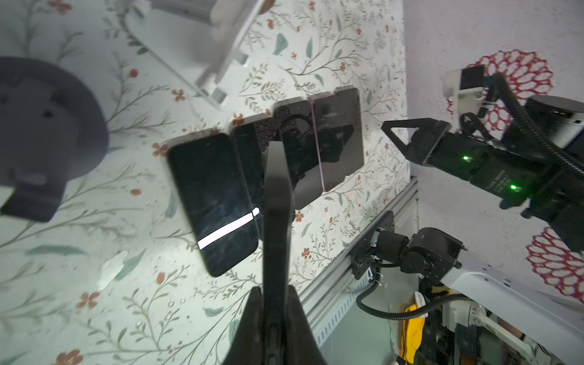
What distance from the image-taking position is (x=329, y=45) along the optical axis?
13.49 inches

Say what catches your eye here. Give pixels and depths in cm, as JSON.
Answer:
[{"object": "phone", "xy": [246, 164], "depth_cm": 25.1}]

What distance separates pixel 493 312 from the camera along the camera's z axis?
0.333 metres

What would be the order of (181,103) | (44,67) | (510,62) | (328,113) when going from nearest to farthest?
(44,67) < (181,103) < (328,113) < (510,62)

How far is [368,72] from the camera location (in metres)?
0.429

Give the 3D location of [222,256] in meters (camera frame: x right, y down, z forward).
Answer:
(-0.061, 0.084, 0.240)

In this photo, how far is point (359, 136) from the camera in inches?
16.01

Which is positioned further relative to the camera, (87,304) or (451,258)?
(451,258)

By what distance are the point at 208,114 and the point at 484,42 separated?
0.649 meters

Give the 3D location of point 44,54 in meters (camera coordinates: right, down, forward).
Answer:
(-0.165, -0.085, 0.146)

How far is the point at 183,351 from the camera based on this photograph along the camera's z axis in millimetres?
226

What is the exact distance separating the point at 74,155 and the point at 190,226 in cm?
11.0

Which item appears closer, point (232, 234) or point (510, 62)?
point (232, 234)

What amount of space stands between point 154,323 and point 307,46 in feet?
1.257

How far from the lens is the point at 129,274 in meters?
0.189

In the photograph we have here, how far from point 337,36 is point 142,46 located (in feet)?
1.024

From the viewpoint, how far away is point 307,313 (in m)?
0.355

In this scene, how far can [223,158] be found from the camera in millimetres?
231
